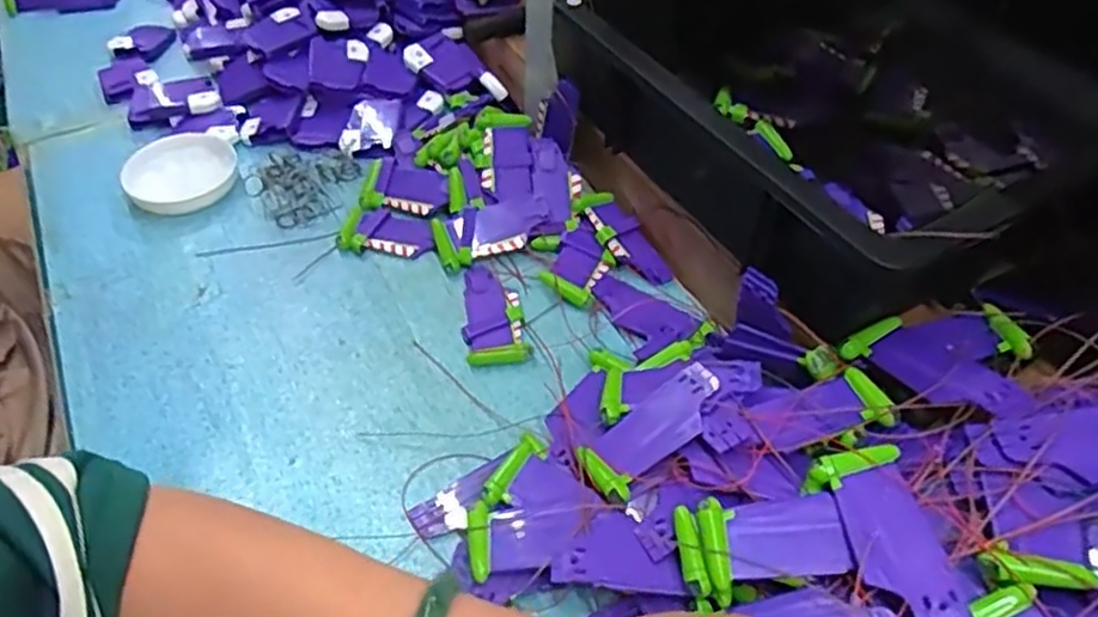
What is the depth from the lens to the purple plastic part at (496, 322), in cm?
54.7
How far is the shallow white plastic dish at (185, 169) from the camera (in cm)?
66.4
